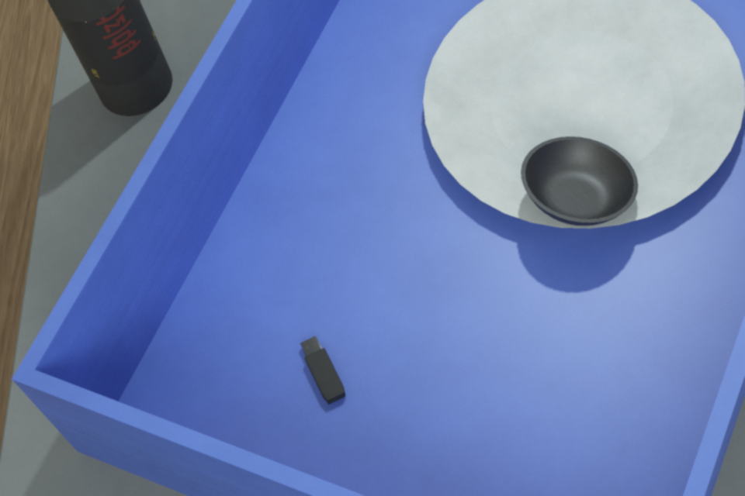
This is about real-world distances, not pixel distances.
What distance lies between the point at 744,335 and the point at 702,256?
165 mm

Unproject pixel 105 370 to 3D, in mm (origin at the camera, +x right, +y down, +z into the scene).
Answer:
(-177, 82, 887)

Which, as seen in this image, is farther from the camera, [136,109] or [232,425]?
[136,109]

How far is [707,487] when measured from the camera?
2.333 ft

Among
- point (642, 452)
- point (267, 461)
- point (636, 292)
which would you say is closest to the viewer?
point (267, 461)

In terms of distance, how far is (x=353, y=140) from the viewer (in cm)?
99.7

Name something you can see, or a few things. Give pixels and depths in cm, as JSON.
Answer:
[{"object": "plug", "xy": [323, 370], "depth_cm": 89.7}]

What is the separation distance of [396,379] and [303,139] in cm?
21.3

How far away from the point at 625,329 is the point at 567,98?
19.2 centimetres

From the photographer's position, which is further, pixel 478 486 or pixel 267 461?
pixel 478 486

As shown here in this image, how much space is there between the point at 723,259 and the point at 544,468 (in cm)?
19.3

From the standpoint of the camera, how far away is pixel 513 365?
2.917 feet

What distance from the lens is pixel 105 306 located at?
0.861 metres

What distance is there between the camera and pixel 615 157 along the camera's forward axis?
0.927m

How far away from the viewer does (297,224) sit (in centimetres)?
96.8

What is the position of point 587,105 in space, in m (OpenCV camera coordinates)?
(0.158, -0.105, 0.979)

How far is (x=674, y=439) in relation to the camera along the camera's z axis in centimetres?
84.8

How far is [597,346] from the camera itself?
34.94 inches
